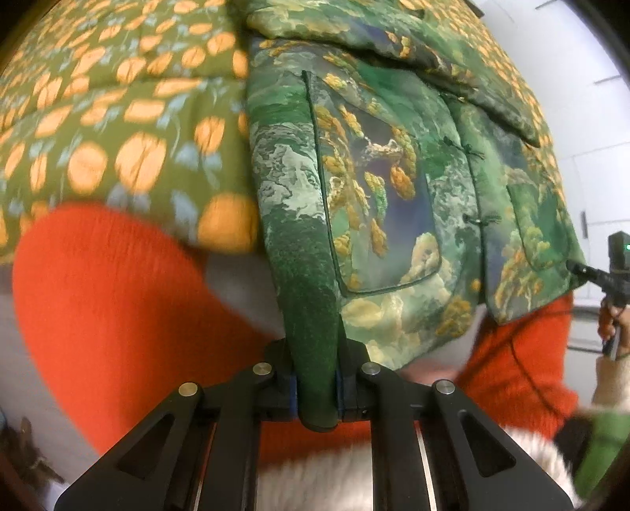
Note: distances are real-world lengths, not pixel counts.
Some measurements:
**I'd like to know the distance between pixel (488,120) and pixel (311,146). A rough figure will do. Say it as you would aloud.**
Three hundred fifty-five millimetres

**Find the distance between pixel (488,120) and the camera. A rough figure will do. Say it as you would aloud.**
Two hundred sixty-two millimetres

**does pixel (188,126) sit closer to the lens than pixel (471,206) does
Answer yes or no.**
Yes

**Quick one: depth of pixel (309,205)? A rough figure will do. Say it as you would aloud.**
One hundred six millimetres

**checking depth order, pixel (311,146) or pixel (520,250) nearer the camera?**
Pixel (311,146)

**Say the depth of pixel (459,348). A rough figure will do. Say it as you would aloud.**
Two hundred fifty-eight millimetres

